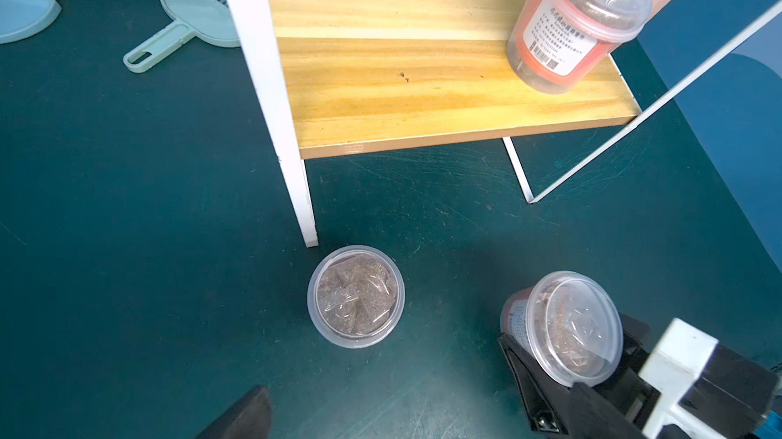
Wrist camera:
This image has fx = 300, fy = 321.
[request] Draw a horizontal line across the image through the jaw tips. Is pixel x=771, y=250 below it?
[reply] no
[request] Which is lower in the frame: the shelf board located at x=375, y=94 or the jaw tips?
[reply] the jaw tips
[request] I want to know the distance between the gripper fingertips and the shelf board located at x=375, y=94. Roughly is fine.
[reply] roughly 16 cm
